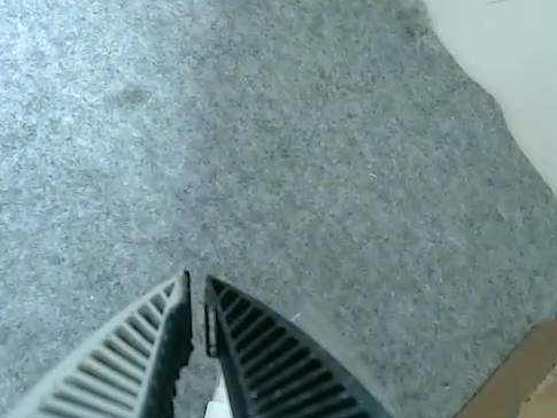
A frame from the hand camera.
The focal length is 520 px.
**Question:** Work out how far the spot at x=113, y=116 is from the spot at x=392, y=84. Report lengths in centimeters.
**Answer:** 24.3 cm

**Question:** I'd like the distance from the camera to the spot at x=29, y=68. Report lengths in centimeters.
**Answer:** 31.2 cm

**Question:** What's the depth of the spot at x=113, y=116 in this frame in centimeters?
**Answer:** 32.5 cm

**Question:** How much farther than the spot at x=245, y=101 is the spot at x=315, y=9 from the camera in centimeters?
**Answer:** 6.6 cm

**Question:** What's the distance to the spot at x=101, y=94 from the camera position in centimeters?
**Answer:** 32.8 cm

**Question:** So how far away from us is the spot at x=538, y=254 in this picture in centimeters?
**Answer:** 46.3 cm

**Question:** Is distance camera to the spot at x=392, y=84 smaller than 22 cm?
**Answer:** no

**Question:** How far is it from the spot at x=101, y=94 over to the spot at x=315, y=9 in centimeters?
**Answer:** 20.7 cm

